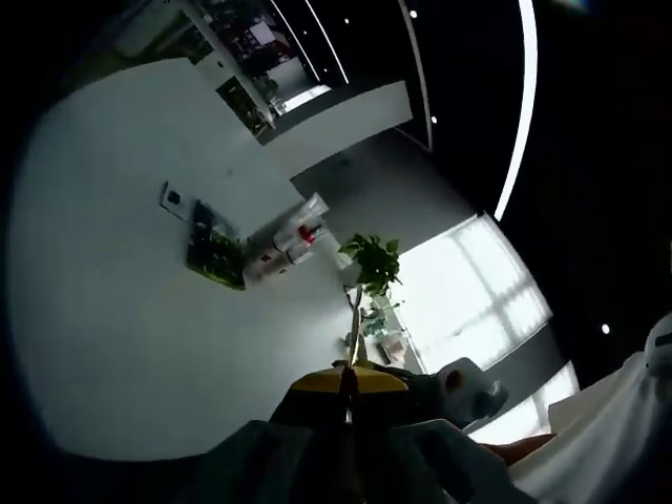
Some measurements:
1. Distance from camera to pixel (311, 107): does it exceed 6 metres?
nope
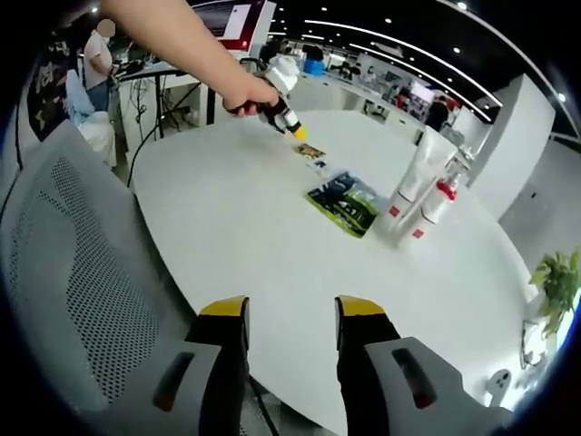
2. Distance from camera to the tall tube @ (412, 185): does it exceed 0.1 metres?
yep
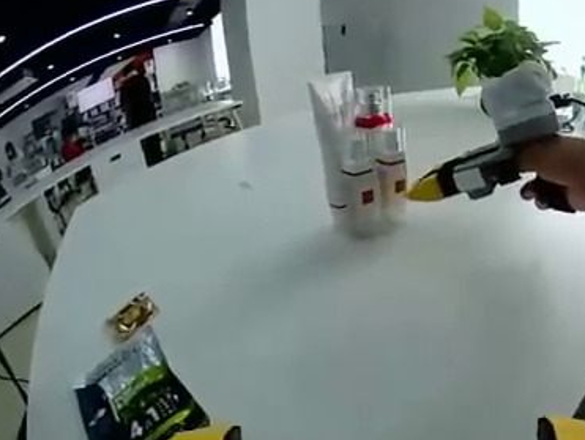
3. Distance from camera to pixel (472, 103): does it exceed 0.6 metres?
yep
